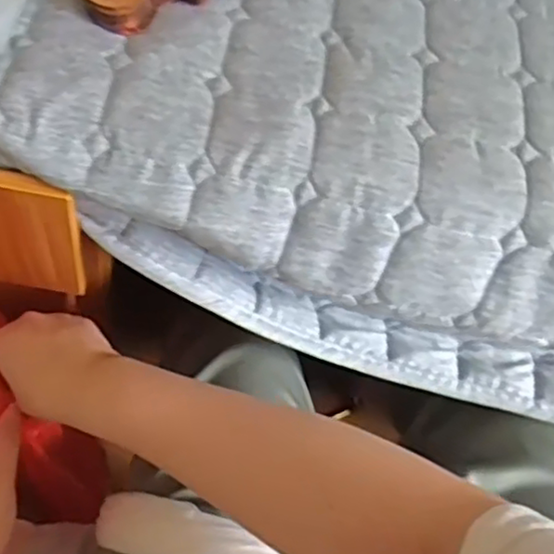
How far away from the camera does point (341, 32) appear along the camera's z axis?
457 mm

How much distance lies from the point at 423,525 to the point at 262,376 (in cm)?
24.1

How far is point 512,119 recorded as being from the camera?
1.456 feet

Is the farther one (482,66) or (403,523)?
(482,66)

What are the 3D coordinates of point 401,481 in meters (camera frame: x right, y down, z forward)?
(0.063, 0.108, 0.368)

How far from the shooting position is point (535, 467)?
55.9 cm

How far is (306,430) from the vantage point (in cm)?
39.6

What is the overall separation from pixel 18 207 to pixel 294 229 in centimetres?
18.3

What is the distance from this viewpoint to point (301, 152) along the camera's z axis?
402 mm

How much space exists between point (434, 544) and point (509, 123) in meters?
0.259

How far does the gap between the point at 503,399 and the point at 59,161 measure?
417 millimetres

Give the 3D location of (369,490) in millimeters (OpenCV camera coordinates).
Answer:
(47, 115, 370)

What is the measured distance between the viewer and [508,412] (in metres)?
0.594

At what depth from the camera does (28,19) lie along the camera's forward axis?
405 millimetres

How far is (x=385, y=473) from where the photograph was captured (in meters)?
0.372

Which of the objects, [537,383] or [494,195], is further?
[537,383]

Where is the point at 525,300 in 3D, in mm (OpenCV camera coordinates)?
(153, 14, 446)

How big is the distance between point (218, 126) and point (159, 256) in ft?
0.358

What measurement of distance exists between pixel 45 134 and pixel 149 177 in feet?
0.227

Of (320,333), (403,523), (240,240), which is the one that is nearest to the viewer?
(403,523)

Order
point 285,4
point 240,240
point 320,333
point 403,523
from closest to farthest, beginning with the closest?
point 403,523 → point 240,240 → point 285,4 → point 320,333

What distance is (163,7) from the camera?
16.84 inches

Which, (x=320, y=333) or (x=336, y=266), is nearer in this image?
(x=336, y=266)
